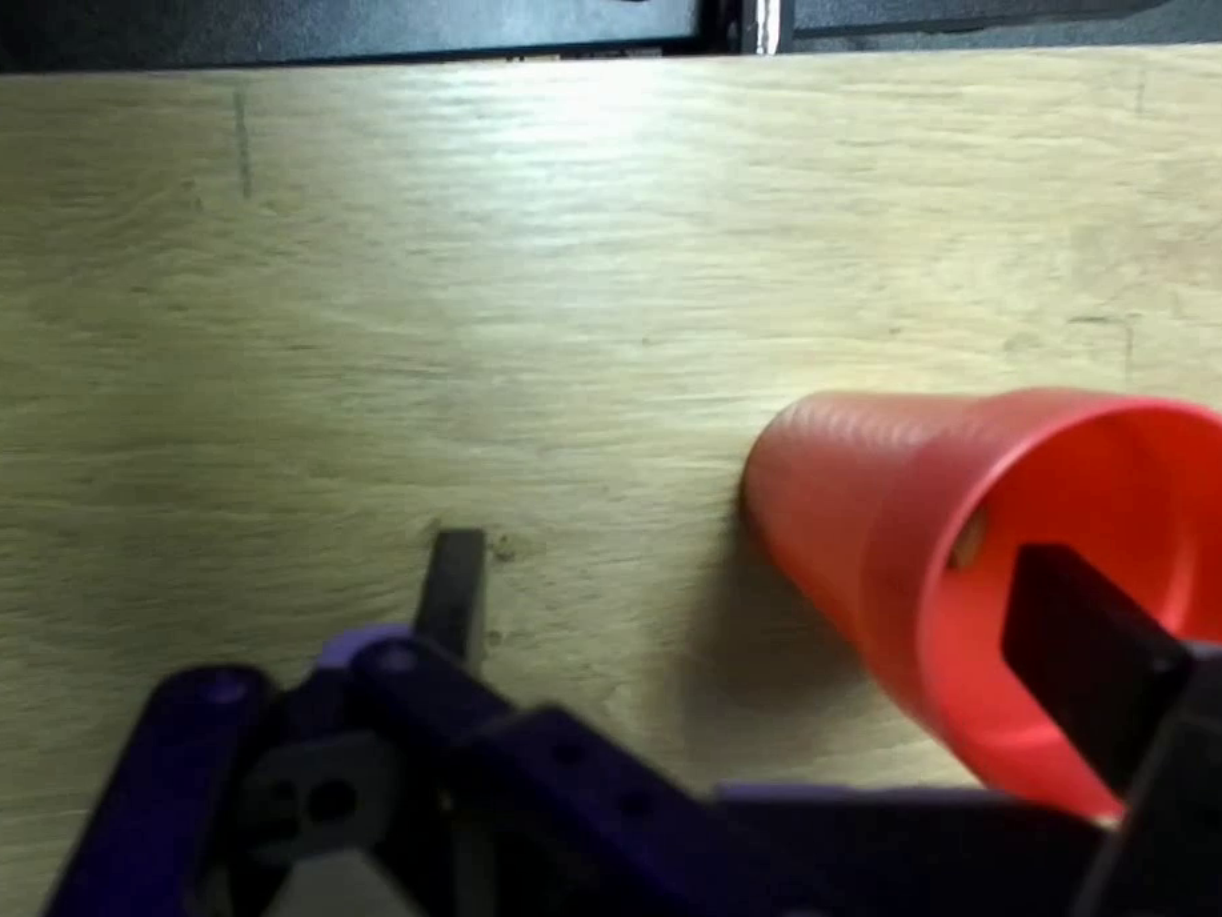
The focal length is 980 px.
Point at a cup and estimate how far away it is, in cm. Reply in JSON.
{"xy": [849, 487], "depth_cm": 20.2}
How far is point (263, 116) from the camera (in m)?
0.232
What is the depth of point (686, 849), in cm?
7.8
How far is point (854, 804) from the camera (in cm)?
9.6
